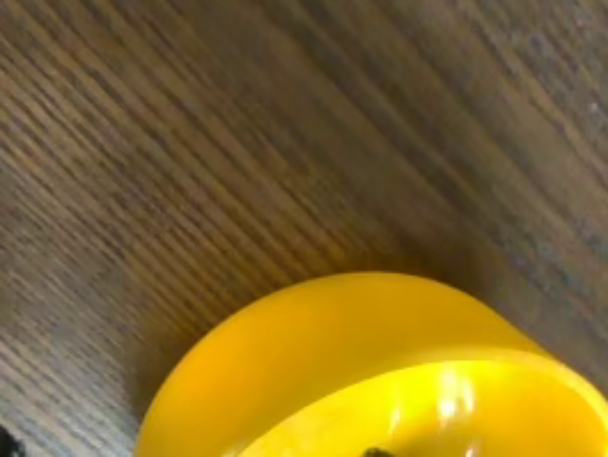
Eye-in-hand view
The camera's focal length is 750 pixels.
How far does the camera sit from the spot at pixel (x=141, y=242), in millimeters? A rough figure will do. 108
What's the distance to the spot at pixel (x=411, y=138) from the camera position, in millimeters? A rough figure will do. 116
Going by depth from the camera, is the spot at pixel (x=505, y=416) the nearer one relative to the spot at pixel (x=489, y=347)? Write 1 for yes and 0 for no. 0
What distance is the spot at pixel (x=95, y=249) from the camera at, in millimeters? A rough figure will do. 106
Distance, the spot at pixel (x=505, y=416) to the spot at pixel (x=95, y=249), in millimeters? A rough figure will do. 65
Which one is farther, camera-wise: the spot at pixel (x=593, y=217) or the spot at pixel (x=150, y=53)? spot at pixel (x=593, y=217)
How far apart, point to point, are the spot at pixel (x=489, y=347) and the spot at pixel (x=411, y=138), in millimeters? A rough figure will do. 41
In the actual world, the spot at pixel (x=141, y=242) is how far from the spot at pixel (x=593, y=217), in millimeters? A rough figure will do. 74
